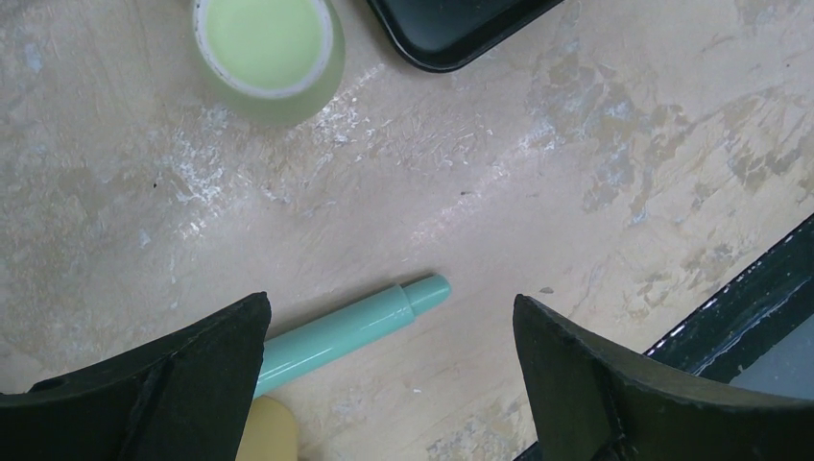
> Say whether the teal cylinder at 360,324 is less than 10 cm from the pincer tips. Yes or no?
no
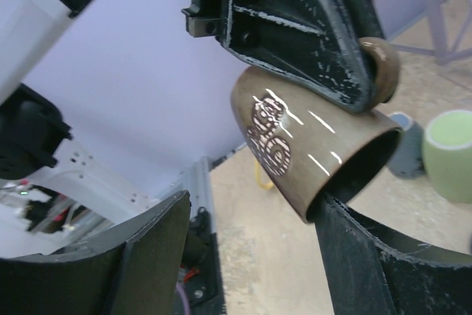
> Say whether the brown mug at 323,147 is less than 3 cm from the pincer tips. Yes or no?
no
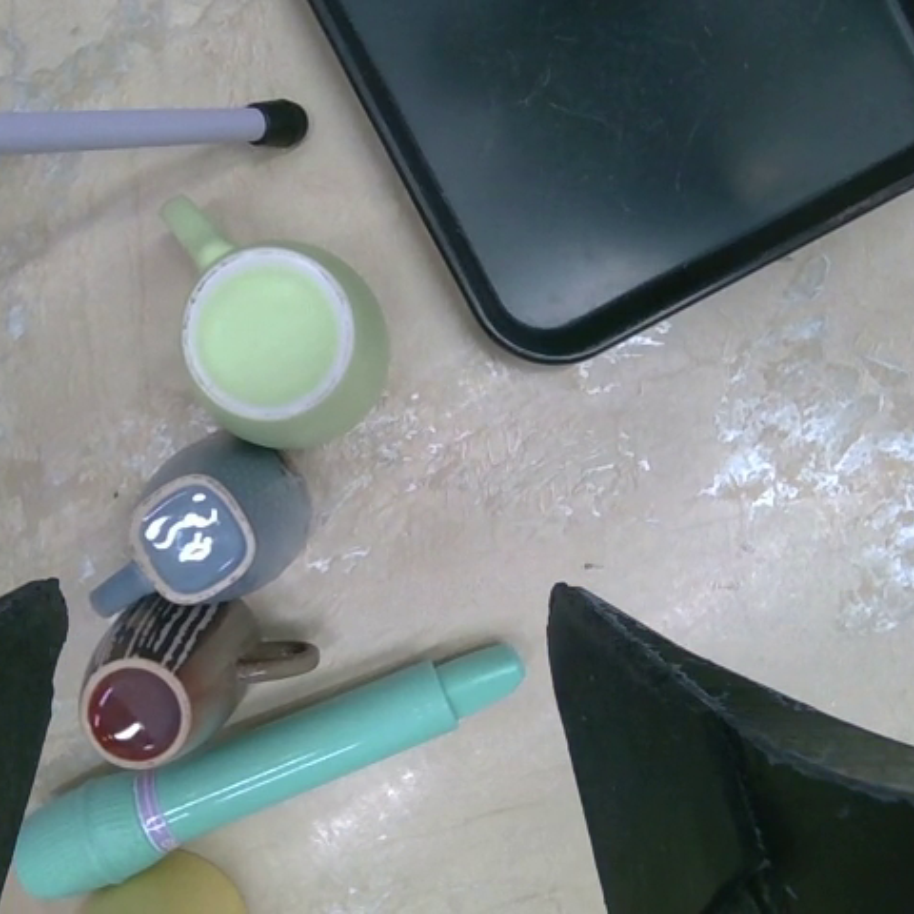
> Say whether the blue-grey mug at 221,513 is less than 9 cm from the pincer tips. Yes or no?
no
